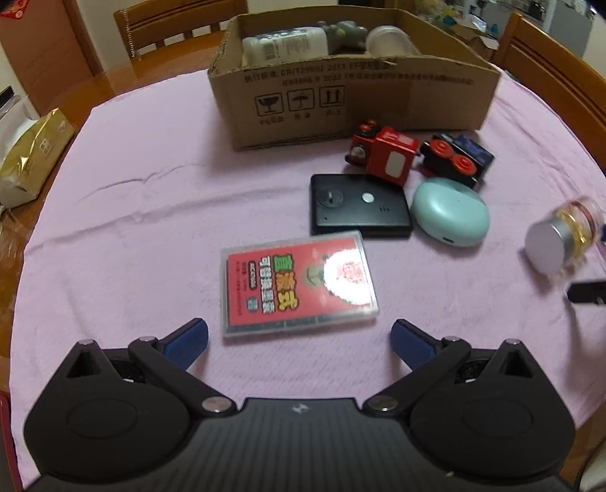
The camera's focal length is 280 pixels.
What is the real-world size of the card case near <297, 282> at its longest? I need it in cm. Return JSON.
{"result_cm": 8.6}
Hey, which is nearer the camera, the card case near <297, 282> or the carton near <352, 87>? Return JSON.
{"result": "card case"}
